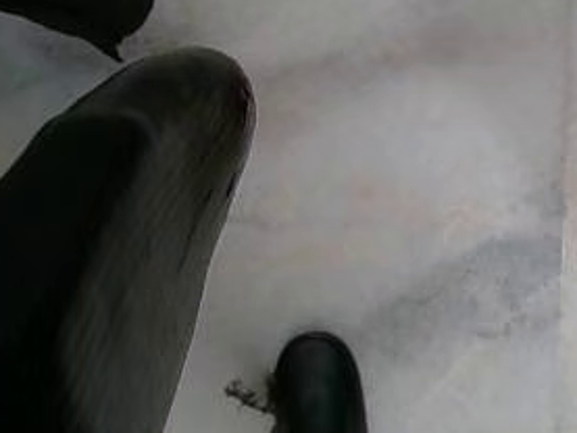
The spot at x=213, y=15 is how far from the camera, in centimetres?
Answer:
70.4
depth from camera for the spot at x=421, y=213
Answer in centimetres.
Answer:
68.5
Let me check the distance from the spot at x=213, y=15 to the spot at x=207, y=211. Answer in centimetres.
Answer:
63.7
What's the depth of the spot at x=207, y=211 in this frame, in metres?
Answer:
0.093
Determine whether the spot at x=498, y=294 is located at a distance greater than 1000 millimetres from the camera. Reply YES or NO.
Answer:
NO
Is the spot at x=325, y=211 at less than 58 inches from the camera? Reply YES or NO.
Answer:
YES
